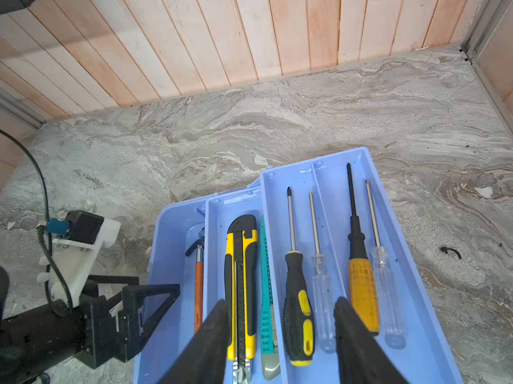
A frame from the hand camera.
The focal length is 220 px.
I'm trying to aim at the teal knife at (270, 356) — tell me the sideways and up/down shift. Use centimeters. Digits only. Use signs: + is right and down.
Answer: (-0.5, 14.2)
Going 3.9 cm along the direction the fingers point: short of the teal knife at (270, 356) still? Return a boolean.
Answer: True
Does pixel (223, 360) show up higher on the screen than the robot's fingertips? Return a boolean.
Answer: False
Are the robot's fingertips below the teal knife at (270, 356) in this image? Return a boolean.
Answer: False
